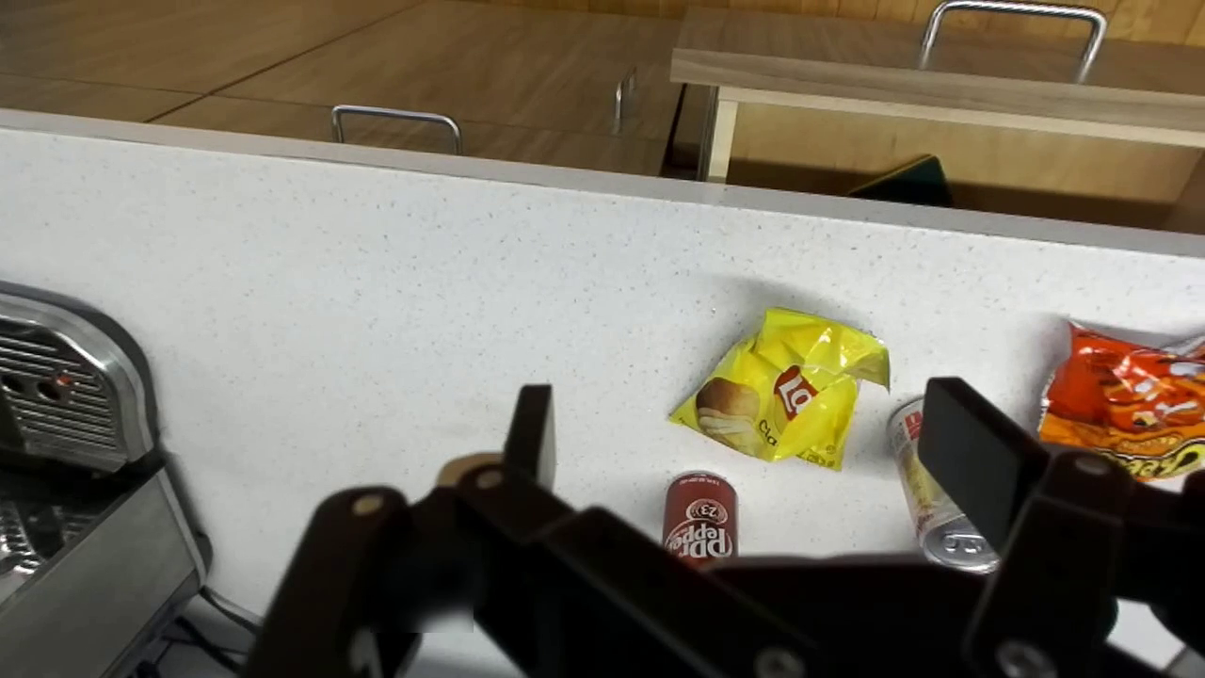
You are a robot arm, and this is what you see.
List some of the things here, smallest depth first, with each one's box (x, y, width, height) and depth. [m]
orange snack bag: [1039, 323, 166, 158]; 0.395 m
silver beverage can: [887, 398, 112, 175]; 0.396 m
yellow chip bag: [670, 308, 220, 162]; 0.428 m
wooden drawer: [673, 10, 532, 223]; 0.429 m
dark red soda can: [663, 471, 75, 96]; 0.494 m
dark green object: [849, 155, 104, 52]; 0.524 m
silver espresso machine: [0, 282, 209, 396]; 0.577 m
wooden drawer: [156, 96, 508, 79]; 0.604 m
wooden drawer: [220, 0, 460, 141]; 0.792 m

